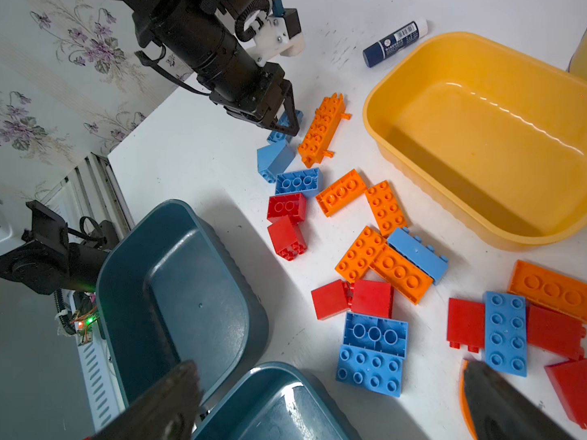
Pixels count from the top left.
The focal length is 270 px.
<question>how far is the blue glue stick off the gripper centerline, left or right in cm? Reply in plain English.</question>
<answer>To line the gripper up with the blue glue stick, it needs to move 10.5 cm right.</answer>
<question>What distance along the pointing axis separates the jaws from the blue glue stick in cm? Reply in plain English.</question>
<answer>For the fingertips to be even with the blue glue stick, the arm must advance 41.7 cm.</answer>
<question>What is the forward (approach-axis) distance from the jaw tips to the yellow tub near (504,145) in cm? Reply in plain English.</question>
<answer>Measured along the approach axis, the fingertips are short of the yellow tub by 25.7 cm.</answer>
<question>how far should the hand go to the side and up or down to be in front of the yellow tub
Give it in cm. Reply in plain English.</question>
<answer>The gripper is lined up with the yellow tub once it moves 20.9 cm right and 1.4 cm up.</answer>
<question>Quick one: in the hand's frame, is the blue glue stick up or down from the tool line, and how far in cm? Reply in plain English.</question>
<answer>The up/down move of the end effector in its own frame that lines it up with the blue glue stick is 12.3 cm up.</answer>
